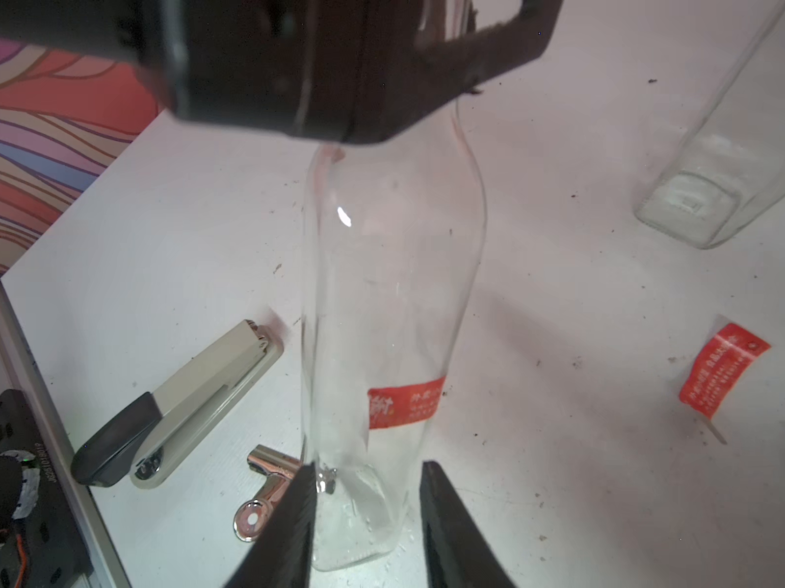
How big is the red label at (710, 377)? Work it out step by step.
Physical span ~ 5.5 cm
Edges: (688, 404), (749, 332)
Span in pixels = sqrt((749 - 688)**2 + (404 - 332)**2) = 94 px
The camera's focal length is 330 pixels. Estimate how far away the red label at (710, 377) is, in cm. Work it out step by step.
Distance = focal length * physical span / span in pixels = 330 * 5.5 / 94 = 19.3 cm
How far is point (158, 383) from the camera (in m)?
0.30
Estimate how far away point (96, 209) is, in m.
0.42
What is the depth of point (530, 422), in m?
0.22
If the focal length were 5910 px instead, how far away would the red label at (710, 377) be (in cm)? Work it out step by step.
Distance = focal length * physical span / span in pixels = 5910 * 5.5 / 94 = 345.8 cm
